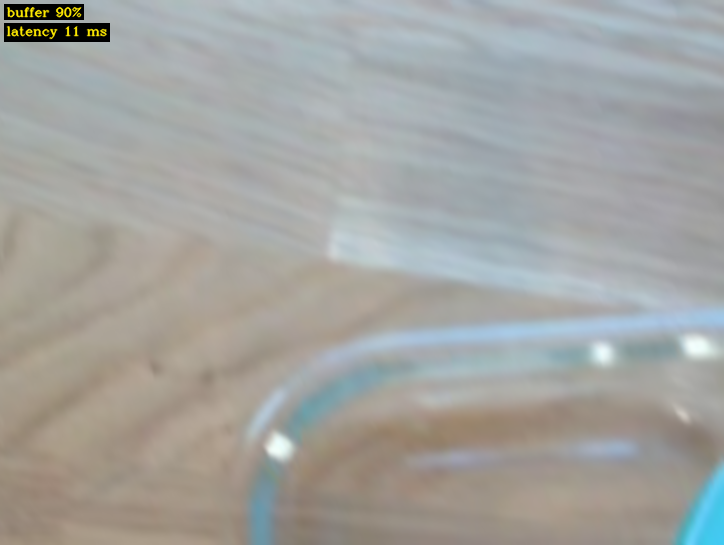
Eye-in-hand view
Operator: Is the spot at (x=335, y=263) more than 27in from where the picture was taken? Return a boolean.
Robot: false
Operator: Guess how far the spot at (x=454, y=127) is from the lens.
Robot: 12.5in
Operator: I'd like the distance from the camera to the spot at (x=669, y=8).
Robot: 12.8in
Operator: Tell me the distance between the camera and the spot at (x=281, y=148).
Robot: 12.3in
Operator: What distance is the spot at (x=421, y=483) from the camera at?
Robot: 12.2in
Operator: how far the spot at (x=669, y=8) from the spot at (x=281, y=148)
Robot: 3.7in
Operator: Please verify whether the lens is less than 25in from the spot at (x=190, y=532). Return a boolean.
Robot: true
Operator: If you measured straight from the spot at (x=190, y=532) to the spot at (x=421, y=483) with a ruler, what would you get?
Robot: 2.1in
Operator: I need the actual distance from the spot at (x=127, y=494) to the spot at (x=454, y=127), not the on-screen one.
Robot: 4.3in
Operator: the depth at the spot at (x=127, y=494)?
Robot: 12.0in
